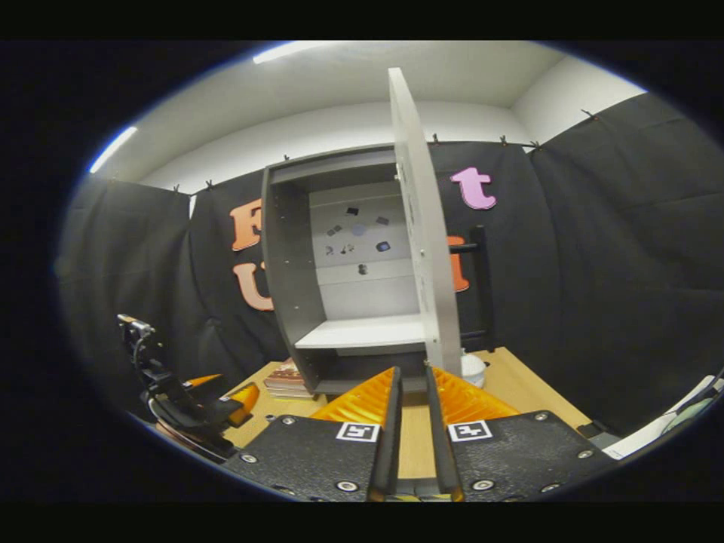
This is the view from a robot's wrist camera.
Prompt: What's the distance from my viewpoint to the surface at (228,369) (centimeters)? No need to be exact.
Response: Around 110 centimeters.

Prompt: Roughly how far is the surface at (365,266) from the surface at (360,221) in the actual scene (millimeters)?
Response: Close to 193 millimeters.

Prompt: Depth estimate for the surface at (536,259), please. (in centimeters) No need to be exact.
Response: 88 centimeters.

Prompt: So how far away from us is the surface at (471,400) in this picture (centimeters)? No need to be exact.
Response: Depth: 8 centimeters.

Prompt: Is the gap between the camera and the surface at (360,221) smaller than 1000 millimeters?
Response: Yes

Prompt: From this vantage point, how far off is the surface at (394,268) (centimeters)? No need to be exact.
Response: About 84 centimeters from the camera.

